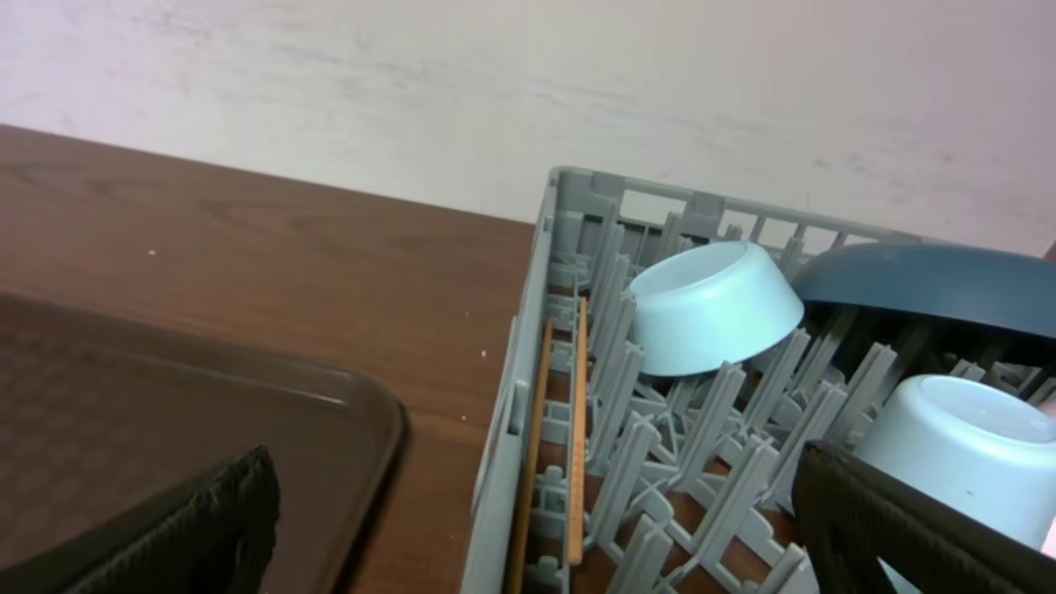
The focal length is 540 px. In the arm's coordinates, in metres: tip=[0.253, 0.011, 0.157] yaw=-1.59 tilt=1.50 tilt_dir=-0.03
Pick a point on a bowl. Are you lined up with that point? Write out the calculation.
Bowl: at (720, 306)
Spot straight below the gripper: below the picture
Offset right in the picture ≈ 0.123 m
Offset up in the picture ≈ 0.205 m
Picture right, in the arm's axes = (cos(yaw), sin(yaw)) = (cos(-1.59), sin(-1.59)) = (-0.019, -1.000)
Picture up, in the arm's axes = (-sin(yaw), cos(yaw)) = (1.000, -0.019)
Move = offset right * picture right + offset up * picture up = 0.123 * (-0.019, -1.000) + 0.205 * (1.000, -0.019) = (0.203, -0.127) m
Goal = tip + move = (0.253, 0.011) + (0.203, -0.127) = (0.456, -0.116) m
Distance to move = sqrt(0.203^2 + (-0.127)^2) = 0.239 m
Lined up (within 0.02 m)? 0.239 >= 0.02, so no
